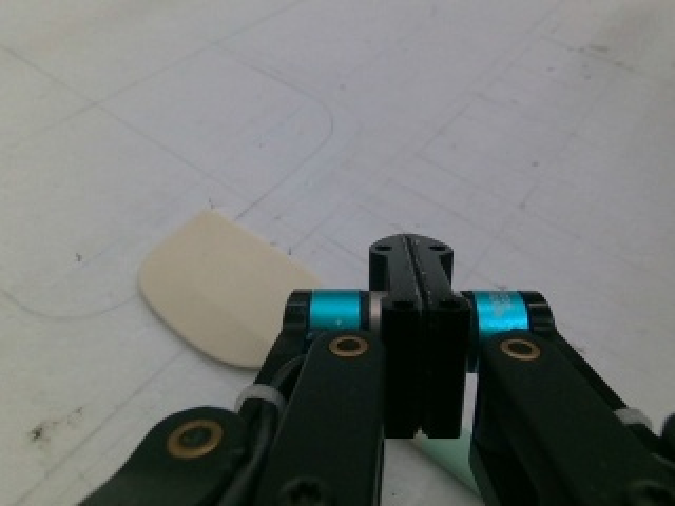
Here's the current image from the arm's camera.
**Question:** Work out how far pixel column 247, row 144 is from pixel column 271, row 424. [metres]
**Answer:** roughly 0.156 m

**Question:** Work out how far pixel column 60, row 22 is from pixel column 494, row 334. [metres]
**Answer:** roughly 0.295 m

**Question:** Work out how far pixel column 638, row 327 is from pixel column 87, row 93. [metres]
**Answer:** roughly 0.247 m

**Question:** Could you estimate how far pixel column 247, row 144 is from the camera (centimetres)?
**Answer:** roughly 19.7 cm

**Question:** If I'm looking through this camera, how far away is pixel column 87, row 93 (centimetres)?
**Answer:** roughly 21.9 cm

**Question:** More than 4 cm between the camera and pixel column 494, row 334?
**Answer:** yep

